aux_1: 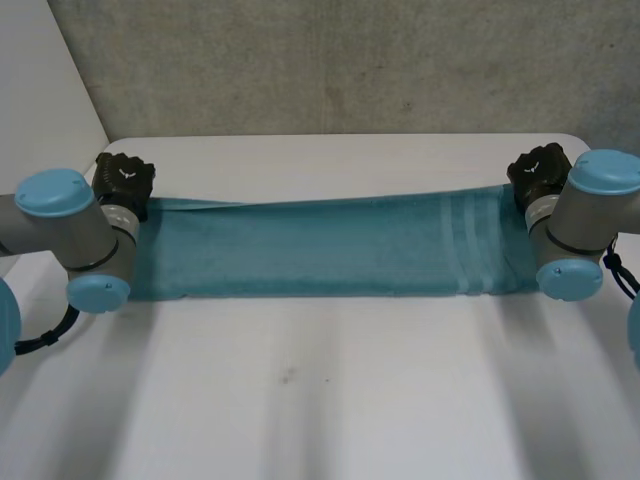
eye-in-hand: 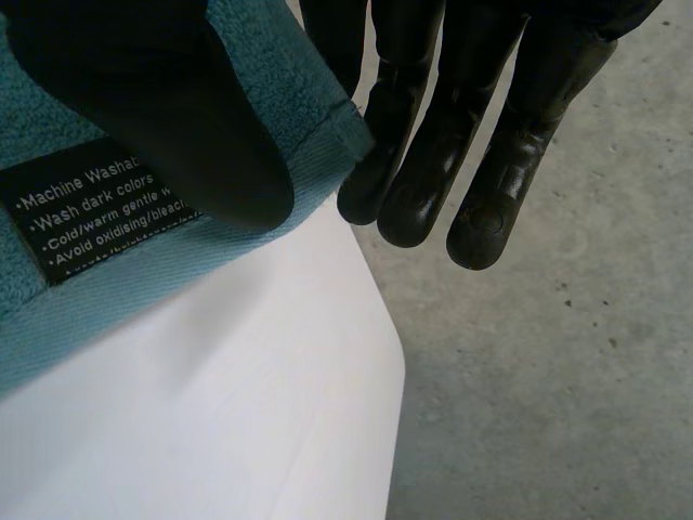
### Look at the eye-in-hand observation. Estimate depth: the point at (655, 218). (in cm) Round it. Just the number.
46

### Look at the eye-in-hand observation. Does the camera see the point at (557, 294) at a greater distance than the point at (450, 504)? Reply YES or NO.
NO

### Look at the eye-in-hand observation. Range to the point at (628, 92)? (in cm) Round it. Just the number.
43

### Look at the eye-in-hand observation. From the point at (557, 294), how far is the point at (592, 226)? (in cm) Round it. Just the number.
9

